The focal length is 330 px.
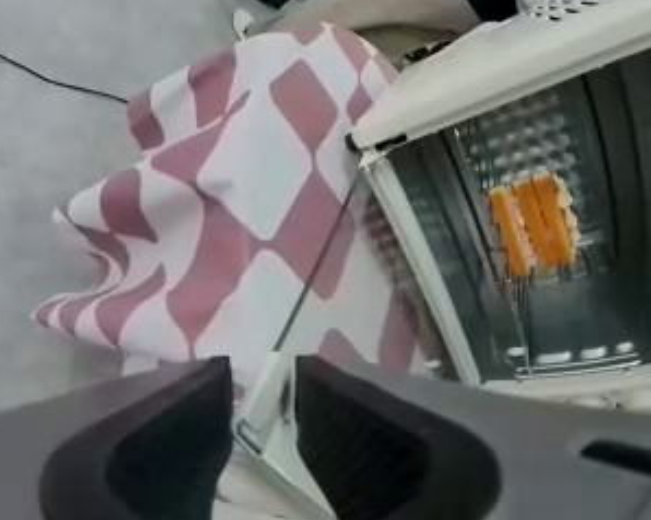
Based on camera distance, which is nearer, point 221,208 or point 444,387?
point 444,387

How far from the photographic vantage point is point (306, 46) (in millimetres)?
265

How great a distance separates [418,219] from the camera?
1.028 ft

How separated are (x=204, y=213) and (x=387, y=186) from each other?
6.23 inches

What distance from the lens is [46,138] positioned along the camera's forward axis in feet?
2.028

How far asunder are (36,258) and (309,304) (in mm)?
763

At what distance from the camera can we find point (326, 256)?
0.759ft

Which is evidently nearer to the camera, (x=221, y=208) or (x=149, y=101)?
(x=221, y=208)

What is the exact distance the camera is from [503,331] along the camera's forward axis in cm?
38.4

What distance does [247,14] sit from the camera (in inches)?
52.63

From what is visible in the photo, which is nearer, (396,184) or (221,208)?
(221,208)

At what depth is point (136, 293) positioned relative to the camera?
246mm

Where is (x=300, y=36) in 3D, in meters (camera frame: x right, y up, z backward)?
(-0.017, 0.206, -0.259)

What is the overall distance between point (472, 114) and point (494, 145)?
0.916ft

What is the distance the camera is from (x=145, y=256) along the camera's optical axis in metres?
0.292

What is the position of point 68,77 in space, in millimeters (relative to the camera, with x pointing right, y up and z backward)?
(-725, 506, -661)

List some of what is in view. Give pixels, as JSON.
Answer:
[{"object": "handle", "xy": [254, 418]}]

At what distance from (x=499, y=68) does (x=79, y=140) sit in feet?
3.115
